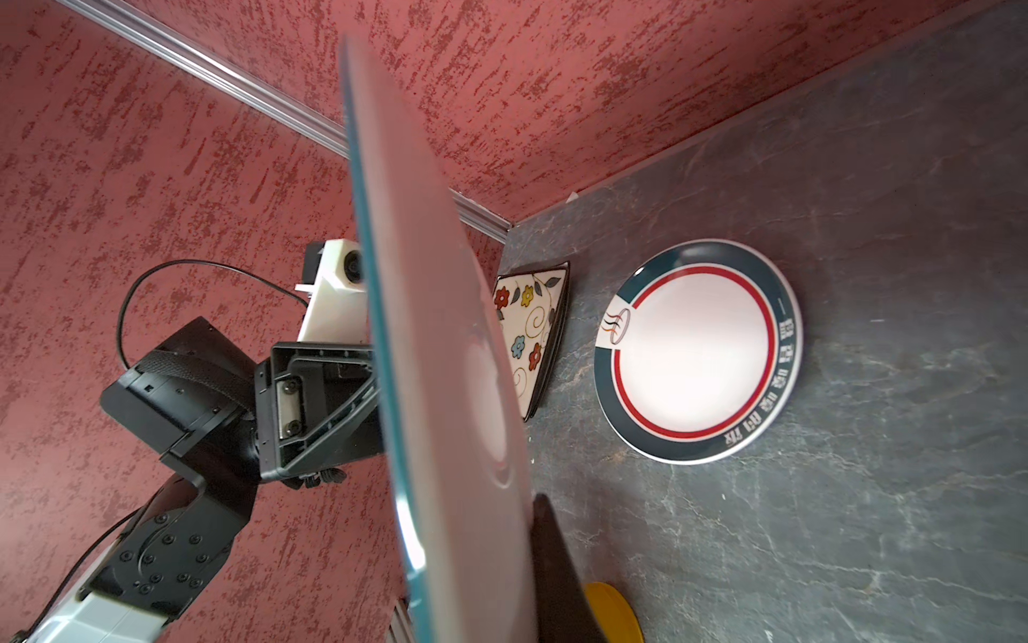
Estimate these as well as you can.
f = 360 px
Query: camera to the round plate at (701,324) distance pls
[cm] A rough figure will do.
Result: The depth is 34 cm.
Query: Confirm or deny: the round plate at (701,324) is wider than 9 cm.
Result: yes
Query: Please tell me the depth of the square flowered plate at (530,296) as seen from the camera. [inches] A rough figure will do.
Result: I'd estimate 23 in.
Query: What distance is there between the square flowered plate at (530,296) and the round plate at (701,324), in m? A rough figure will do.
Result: That's roughly 0.28 m.
